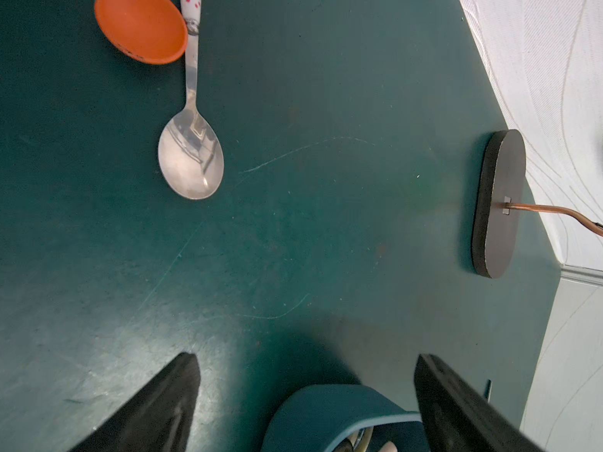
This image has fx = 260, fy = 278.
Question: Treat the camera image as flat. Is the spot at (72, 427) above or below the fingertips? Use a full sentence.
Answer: In the camera image, the spot at (72, 427) is below the fingertips.

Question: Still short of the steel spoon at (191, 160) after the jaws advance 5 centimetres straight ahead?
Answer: yes

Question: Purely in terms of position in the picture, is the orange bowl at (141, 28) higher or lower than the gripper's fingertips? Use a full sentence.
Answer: The orange bowl at (141, 28) is higher in the picture.

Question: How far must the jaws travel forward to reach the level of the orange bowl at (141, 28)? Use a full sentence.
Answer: Along where the gripper points, the separation between its tips and the orange bowl at (141, 28) is 10.0 centimetres.

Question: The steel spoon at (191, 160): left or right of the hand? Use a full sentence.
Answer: In this image, the steel spoon at (191, 160) sits on the gripper's left.

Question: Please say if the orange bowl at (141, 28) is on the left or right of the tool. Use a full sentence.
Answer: From the hand's current position, the orange bowl at (141, 28) is to the left.

